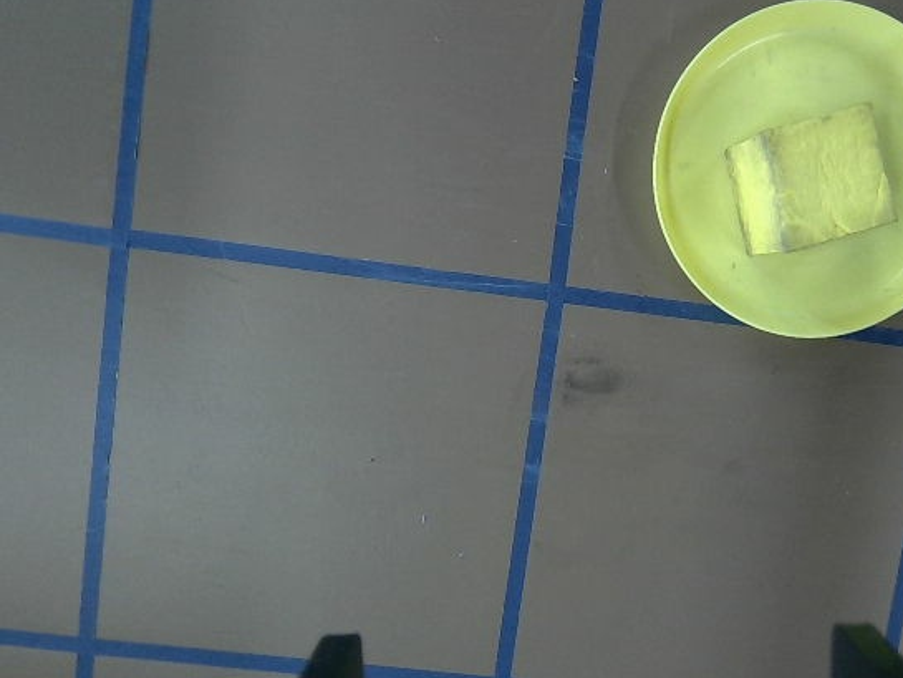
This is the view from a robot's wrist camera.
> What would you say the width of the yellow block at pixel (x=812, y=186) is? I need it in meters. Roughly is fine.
0.07 meters
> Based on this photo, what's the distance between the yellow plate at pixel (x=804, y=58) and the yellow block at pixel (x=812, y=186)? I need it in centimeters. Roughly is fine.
10 centimeters
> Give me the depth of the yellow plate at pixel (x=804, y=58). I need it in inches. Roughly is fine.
17 inches
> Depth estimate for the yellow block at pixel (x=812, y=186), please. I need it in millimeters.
379 millimeters
